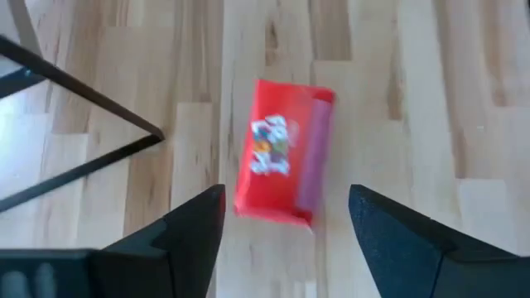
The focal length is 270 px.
> Report the 3D vector pointing from the gripper's fingertips to the black frame bar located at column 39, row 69. Axes: x right, y up, z backward. Units: mm.
(-114, 56, -12)
